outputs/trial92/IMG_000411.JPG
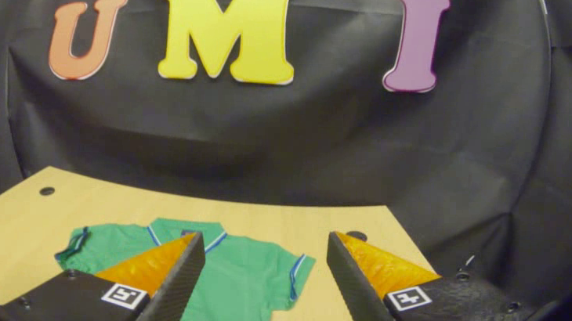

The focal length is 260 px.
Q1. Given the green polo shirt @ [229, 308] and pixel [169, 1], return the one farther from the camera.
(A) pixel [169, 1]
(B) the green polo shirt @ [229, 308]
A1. (A)

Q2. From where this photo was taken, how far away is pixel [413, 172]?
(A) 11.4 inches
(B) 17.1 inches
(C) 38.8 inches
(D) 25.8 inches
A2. (D)

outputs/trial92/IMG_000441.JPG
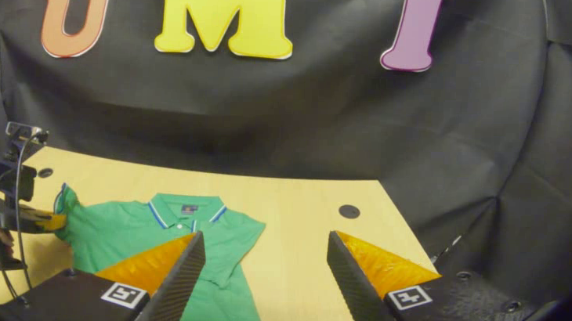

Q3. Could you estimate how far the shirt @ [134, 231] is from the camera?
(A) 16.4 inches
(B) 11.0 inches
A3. (A)

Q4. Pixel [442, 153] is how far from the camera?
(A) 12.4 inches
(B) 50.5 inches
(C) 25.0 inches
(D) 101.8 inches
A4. (C)

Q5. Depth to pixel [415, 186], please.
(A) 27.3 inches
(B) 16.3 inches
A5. (A)

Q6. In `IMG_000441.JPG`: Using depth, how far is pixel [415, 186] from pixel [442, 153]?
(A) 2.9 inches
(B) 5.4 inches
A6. (B)

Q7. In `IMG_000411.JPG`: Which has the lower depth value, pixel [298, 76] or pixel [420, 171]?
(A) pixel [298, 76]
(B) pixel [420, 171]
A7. (A)

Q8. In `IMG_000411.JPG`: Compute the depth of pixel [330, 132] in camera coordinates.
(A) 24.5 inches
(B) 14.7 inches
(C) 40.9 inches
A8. (A)

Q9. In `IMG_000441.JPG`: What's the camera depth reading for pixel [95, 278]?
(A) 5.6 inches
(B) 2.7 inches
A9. (B)

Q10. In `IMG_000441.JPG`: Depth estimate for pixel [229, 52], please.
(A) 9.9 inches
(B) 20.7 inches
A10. (B)

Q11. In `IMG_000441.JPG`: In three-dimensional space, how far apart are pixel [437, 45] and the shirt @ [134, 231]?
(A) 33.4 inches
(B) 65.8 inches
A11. (A)

